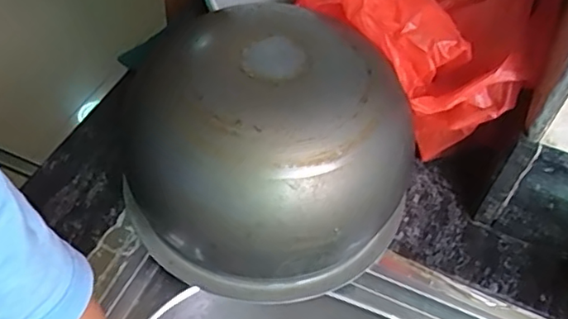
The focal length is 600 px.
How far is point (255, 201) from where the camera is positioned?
370mm

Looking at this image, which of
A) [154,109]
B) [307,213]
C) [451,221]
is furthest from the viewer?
[451,221]

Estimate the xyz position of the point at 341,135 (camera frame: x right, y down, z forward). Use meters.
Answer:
(0.036, -0.015, 0.376)

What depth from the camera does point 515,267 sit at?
1.532 feet

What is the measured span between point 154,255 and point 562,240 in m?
0.313

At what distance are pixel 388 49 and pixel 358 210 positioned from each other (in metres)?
0.132

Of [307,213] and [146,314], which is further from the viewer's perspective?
[146,314]

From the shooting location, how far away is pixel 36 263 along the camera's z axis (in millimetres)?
308

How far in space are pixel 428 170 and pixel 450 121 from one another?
8.0cm

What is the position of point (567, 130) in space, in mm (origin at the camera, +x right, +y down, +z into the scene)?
(188, -19, 393)

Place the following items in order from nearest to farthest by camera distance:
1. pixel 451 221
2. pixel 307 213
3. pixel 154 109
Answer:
1. pixel 307 213
2. pixel 154 109
3. pixel 451 221

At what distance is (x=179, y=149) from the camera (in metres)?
0.391

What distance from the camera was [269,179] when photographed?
366 millimetres

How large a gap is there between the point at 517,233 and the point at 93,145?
0.357m

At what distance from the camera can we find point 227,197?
1.231ft

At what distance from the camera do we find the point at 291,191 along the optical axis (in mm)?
368

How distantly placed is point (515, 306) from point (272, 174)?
22.0 centimetres

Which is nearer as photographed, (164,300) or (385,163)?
(385,163)

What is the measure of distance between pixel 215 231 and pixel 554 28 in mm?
360

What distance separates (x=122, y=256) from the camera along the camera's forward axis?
17.76 inches

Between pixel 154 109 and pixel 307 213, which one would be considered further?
pixel 154 109

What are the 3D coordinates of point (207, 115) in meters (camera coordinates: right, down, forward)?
(-0.048, -0.028, 0.377)

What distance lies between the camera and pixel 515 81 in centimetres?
41.7
